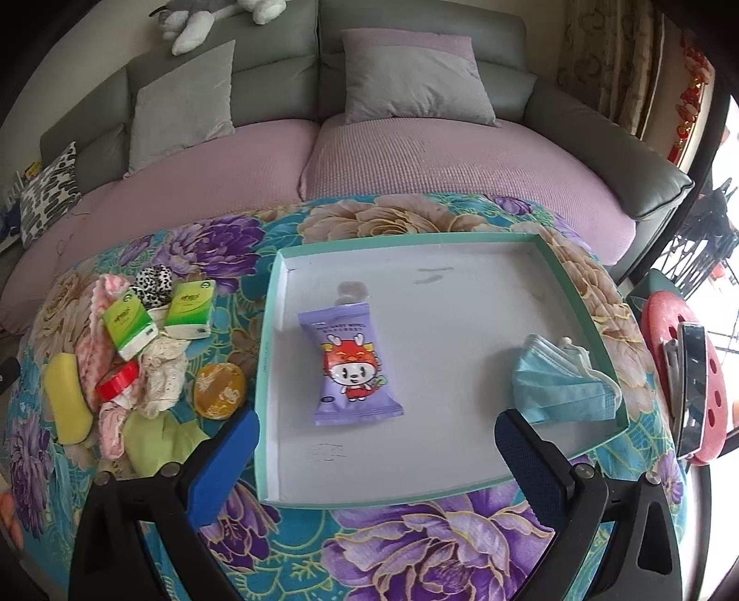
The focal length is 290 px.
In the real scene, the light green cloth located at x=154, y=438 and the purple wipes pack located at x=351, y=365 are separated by nineteen centimetres, point to point.
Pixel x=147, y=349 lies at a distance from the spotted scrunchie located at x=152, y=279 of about nine centimetres.
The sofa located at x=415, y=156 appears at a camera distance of forty-four centimetres.
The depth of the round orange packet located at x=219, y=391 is twenty centimetres.
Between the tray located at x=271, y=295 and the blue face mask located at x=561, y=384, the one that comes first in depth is the blue face mask.
